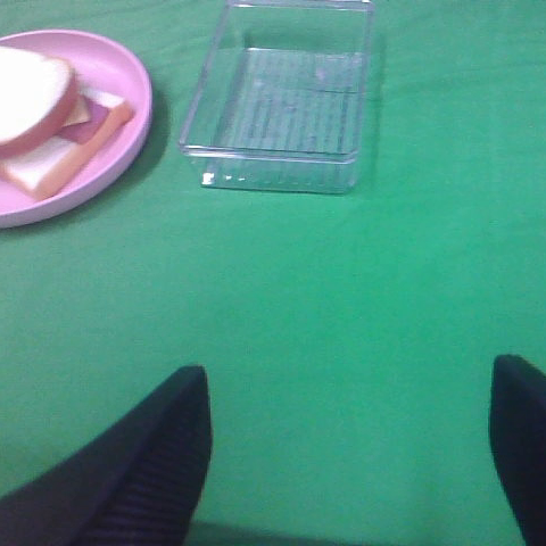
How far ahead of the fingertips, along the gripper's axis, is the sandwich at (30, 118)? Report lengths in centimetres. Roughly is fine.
Roughly 33 cm ahead of the tips.
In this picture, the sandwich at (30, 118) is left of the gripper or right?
The sandwich at (30, 118)? left.
